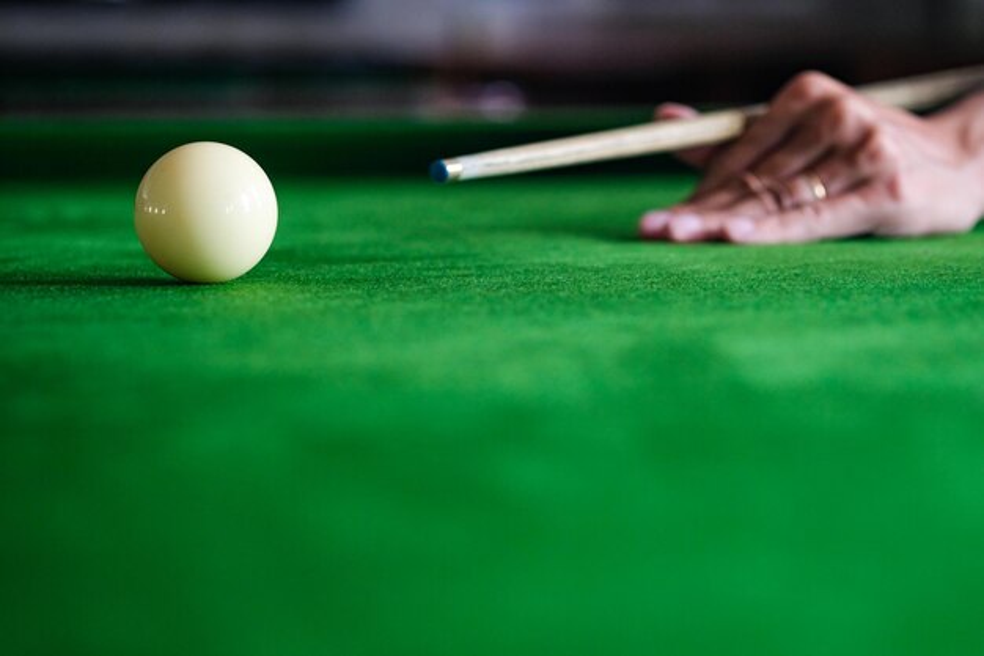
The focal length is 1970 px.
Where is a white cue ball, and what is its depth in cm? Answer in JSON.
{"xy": [206, 213], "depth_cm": 71.7}
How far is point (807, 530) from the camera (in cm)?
52.0
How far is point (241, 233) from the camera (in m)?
0.719
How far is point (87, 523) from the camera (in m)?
0.512
